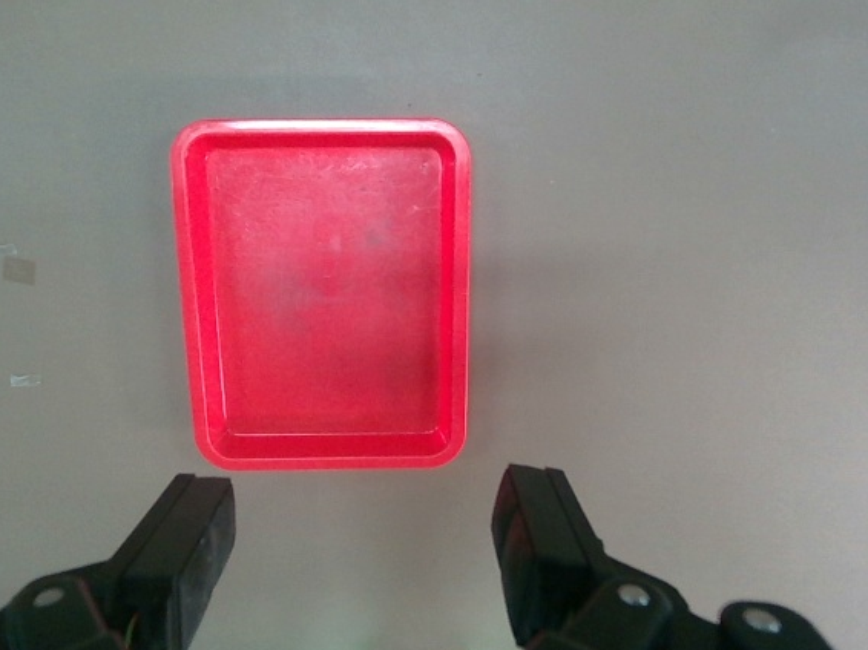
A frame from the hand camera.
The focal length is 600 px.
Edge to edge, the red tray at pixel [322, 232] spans 10.3 inches.
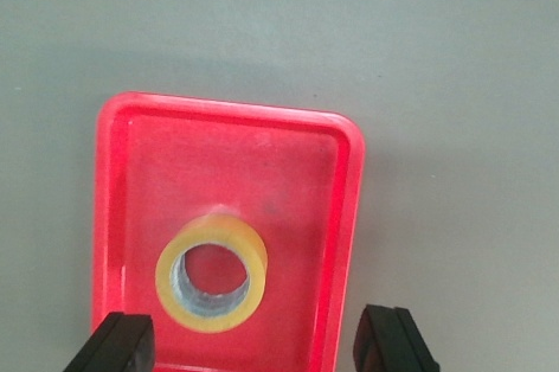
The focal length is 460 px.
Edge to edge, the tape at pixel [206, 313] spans 4.1 inches.
